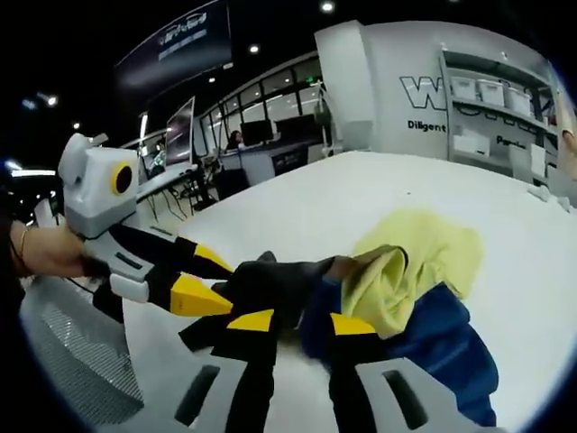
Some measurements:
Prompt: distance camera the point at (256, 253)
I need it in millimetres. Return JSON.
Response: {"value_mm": 288}

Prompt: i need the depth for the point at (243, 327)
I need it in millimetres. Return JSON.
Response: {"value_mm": 88}

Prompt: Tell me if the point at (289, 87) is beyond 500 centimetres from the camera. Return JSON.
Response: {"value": false}

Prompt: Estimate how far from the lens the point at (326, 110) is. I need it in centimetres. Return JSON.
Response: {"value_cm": 218.2}

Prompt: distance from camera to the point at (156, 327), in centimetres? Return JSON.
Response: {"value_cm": 16.6}

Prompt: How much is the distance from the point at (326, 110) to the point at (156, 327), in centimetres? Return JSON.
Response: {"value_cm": 267.0}

